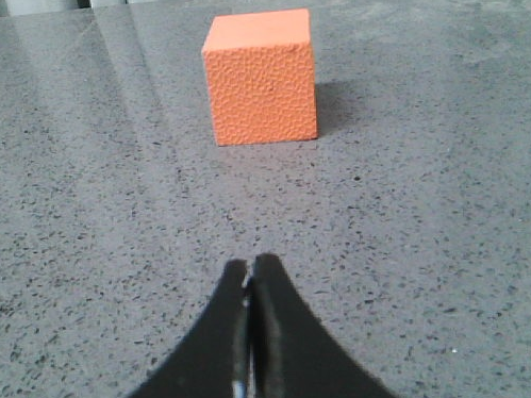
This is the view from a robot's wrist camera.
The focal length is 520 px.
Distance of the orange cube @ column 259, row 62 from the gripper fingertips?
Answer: 18.3 cm
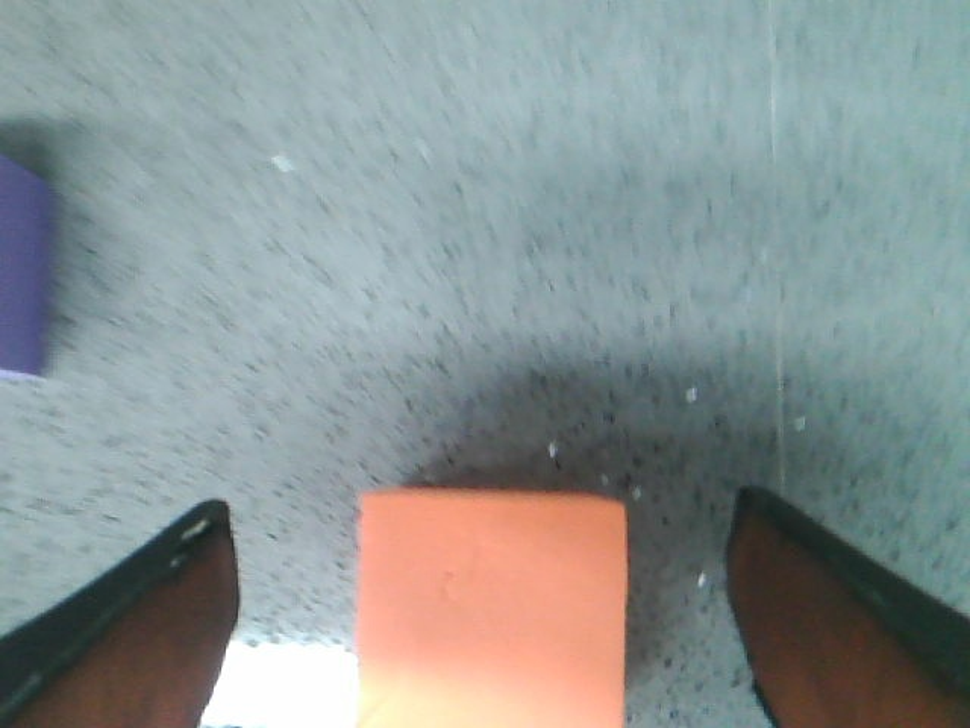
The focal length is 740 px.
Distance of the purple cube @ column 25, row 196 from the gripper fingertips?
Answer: 18.8 cm
